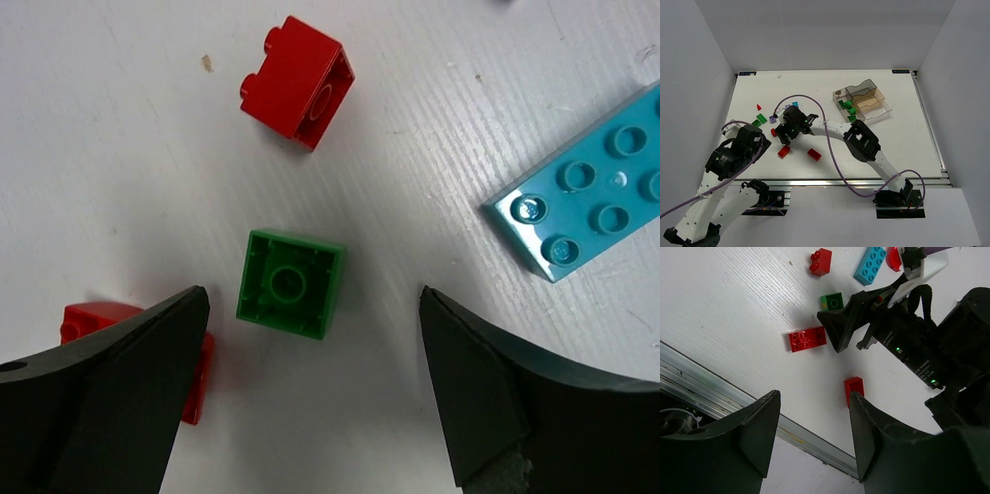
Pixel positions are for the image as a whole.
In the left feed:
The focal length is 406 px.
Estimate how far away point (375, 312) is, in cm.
15.5
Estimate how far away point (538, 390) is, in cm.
6.8
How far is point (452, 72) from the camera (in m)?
0.141
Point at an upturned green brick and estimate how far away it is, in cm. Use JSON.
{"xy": [290, 281], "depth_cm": 14.4}
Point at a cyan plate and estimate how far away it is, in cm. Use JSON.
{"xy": [589, 197], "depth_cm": 12.0}
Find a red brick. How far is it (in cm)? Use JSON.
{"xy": [85, 320], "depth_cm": 15.7}
